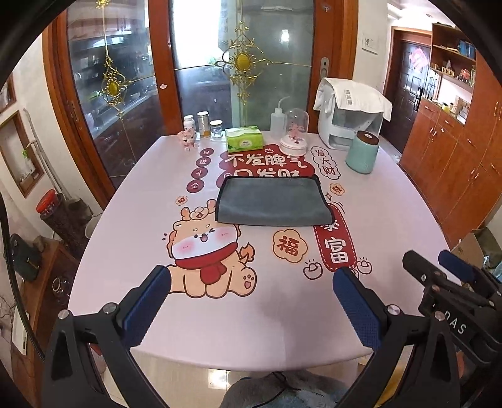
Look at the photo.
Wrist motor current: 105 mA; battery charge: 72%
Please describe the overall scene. A table with a pale pink cover and a red cartoon design stands in a room, with a dark tray in the middle and several bottles and containers toward the back. Behind it are wood-framed glass doors with gold decorations, and wooden cabinets stand to the right. Black gripper arms reach in from the lower corners.
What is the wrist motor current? The wrist motor current is 105 mA.
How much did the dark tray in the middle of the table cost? The photo doesn't show what the tray cost, so I can't tell.
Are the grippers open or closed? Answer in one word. Open
Measured side to side, is the green tissue box at 242,138 larger than 13 inches? (Y/N) N.
